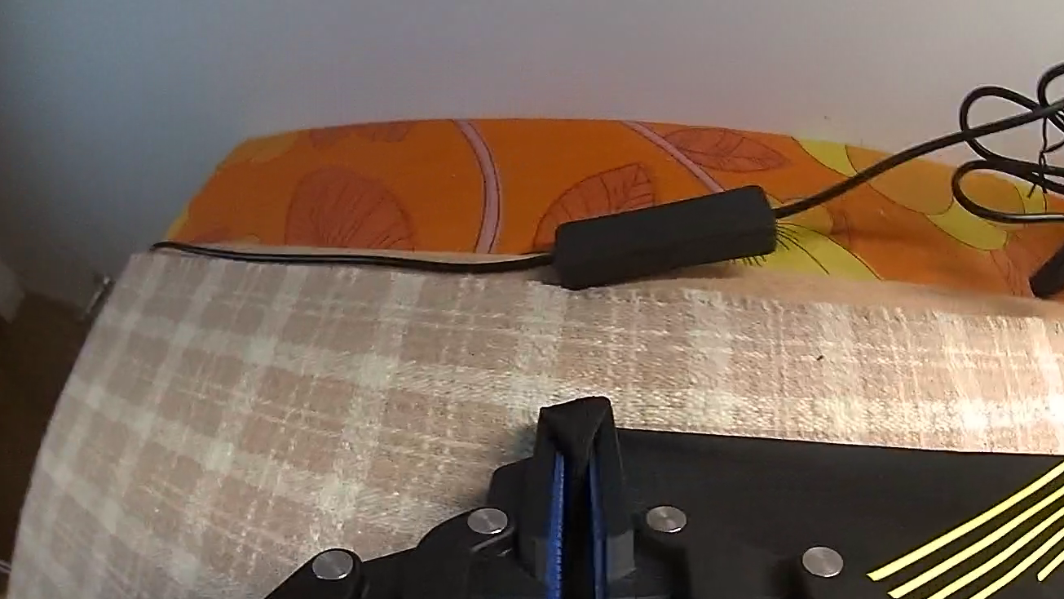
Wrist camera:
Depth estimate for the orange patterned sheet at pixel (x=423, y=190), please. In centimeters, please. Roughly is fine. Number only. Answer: 22
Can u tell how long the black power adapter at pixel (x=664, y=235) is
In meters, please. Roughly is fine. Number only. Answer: 0.08
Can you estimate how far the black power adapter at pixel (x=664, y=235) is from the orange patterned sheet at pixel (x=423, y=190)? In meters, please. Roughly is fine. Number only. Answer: 0.12
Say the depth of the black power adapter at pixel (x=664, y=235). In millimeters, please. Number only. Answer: 178
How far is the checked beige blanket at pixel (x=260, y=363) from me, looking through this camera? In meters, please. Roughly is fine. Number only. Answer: 0.16
